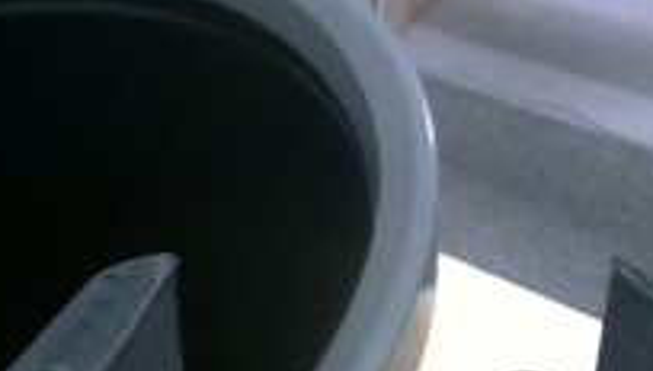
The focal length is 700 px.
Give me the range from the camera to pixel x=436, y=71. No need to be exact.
approximately 1.81 meters
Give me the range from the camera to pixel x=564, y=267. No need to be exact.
approximately 1.32 meters
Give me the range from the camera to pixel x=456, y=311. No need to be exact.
approximately 0.47 meters
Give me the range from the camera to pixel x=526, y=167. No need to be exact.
approximately 1.54 meters
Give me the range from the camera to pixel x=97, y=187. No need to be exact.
approximately 0.27 meters
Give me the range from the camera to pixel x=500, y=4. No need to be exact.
approximately 2.06 meters
